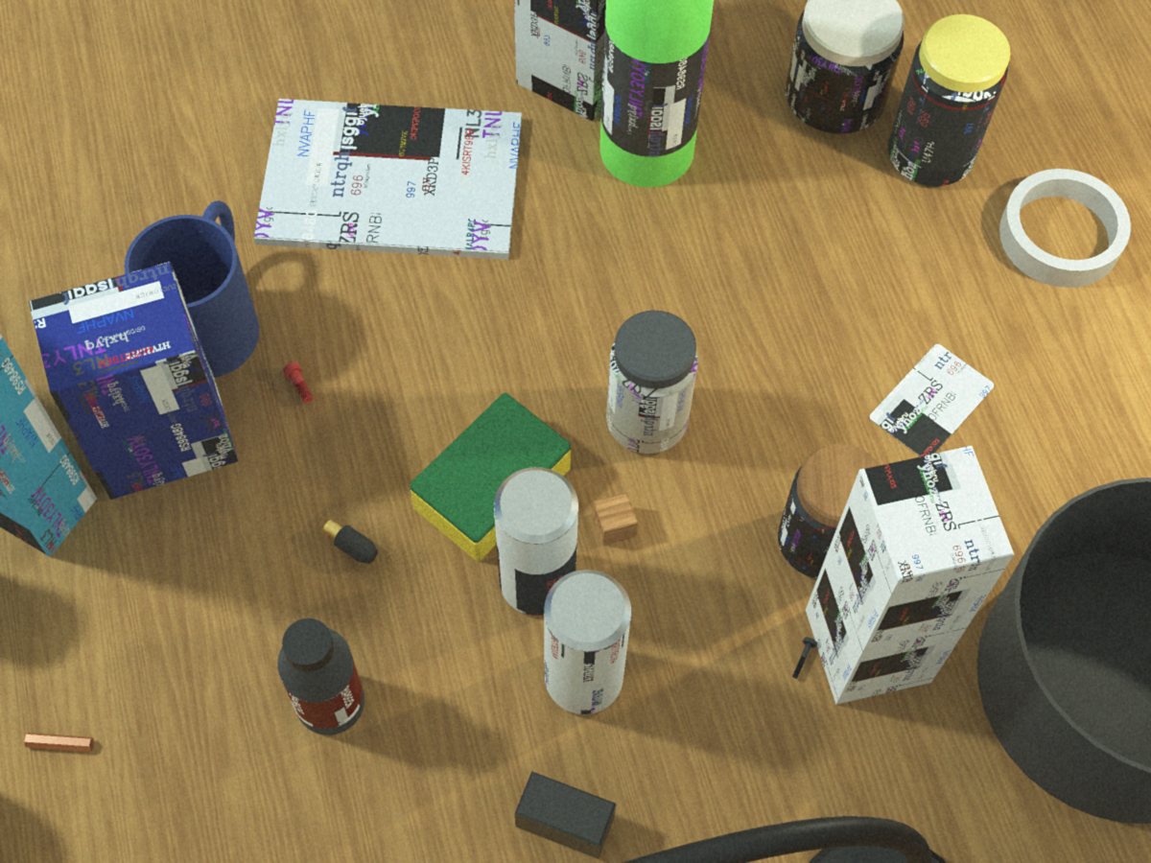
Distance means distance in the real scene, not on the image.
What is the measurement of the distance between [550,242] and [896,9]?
0.32 m

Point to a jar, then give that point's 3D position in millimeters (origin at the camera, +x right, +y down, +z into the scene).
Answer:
(651, 382), at (51, -33, 1094)

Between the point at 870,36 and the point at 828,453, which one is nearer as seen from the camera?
the point at 828,453

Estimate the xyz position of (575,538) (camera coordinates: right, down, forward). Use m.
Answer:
(0.000, 0.069, 1.056)

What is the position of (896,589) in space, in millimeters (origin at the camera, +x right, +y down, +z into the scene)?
(180, 89, 919)

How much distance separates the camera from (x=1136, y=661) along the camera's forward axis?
1119 mm

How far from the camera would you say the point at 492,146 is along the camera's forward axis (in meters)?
1.30

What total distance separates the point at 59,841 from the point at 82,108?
0.60 meters

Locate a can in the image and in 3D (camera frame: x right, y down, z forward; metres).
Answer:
(585, 641), at (0.006, 0.126, 0.983)

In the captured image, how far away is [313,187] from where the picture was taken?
128.2 centimetres

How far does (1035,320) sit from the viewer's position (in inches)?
49.10

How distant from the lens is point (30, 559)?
3.759 feet

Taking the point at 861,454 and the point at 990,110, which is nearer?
the point at 861,454

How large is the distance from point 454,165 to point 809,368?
1.063ft

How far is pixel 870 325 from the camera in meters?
1.24

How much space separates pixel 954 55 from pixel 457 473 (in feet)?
1.56

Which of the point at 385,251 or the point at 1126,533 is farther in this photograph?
the point at 385,251

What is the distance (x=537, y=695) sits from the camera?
1.11 metres

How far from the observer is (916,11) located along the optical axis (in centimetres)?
138.6
